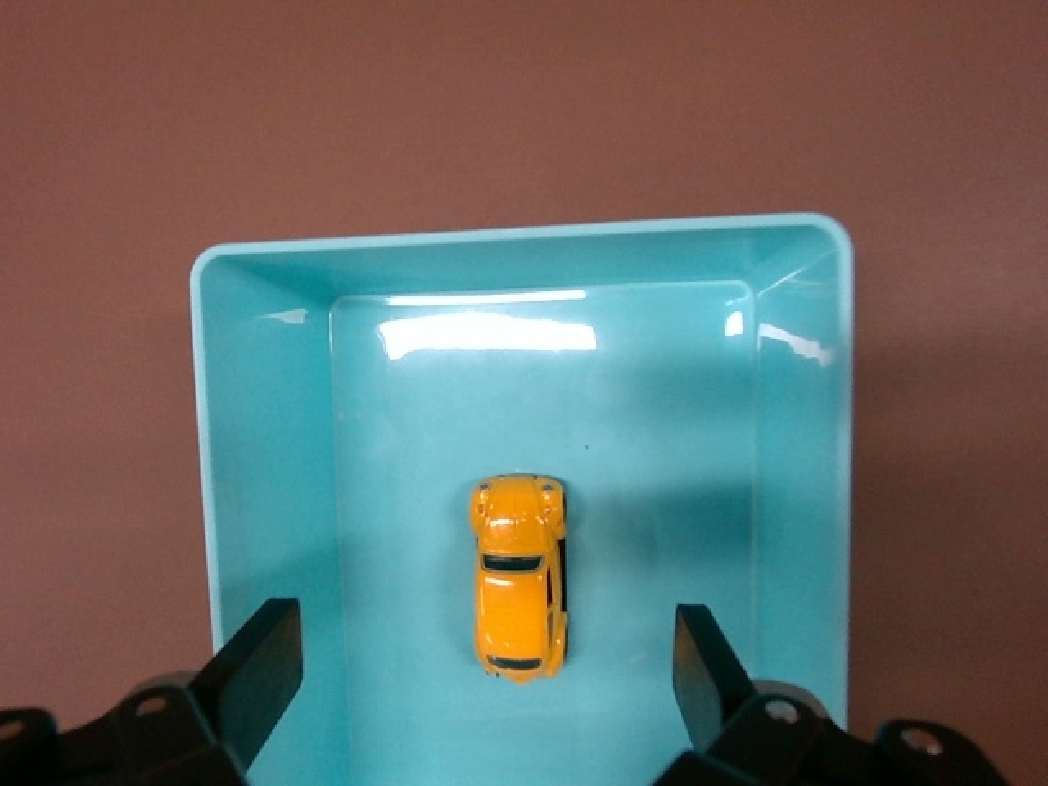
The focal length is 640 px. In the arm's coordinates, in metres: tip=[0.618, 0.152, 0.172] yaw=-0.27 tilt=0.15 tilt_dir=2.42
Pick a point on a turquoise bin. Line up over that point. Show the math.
Turquoise bin: at (652, 364)
Going straight down, the gripper lands at: (547, 524)
Offset right in the image ≈ 0.051 m
Offset up in the image ≈ 0.075 m
Image right, in the arm's axes = (cos(yaw), sin(yaw)) = (cos(-0.27), sin(-0.27)) = (0.964, -0.267)
Image up, in the arm's axes = (-sin(yaw), cos(yaw)) = (0.267, 0.964)
Move = offset right · image right + offset up · image up = 0.051 · (0.964, -0.267) + 0.075 · (0.267, 0.964) = (0.069, 0.059) m
Target = tip + move = (0.618, 0.152) + (0.069, 0.059) = (0.687, 0.211) m
Distance to move = √(0.069² + 0.059²) = 0.091 m
Lined up already (within 0.02 m)? 0.091 ≥ 0.02, so no
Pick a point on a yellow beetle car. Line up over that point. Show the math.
Yellow beetle car: at (514, 508)
Going straight down, the gripper lands at: (547, 524)
Offset right in the image ≈ -0.015 m
Offset up in the image ≈ 0.007 m
Image right, in the arm's axes = (cos(yaw), sin(yaw)) = (cos(-0.27), sin(-0.27)) = (0.964, -0.267)
Image up, in the arm's axes = (-sin(yaw), cos(yaw)) = (0.267, 0.964)
Move = offset right · image right + offset up · image up = -0.015 · (0.964, -0.267) + 0.007 · (0.267, 0.964) = (-0.013, 0.011) m
Target = tip + move = (0.618, 0.152) + (-0.013, 0.011) = (0.605, 0.163) m
Distance to move = √((-0.013)² + 0.011²) = 0.017 m
Lined up already (within 0.02 m)? 0.017 < 0.02, so yes
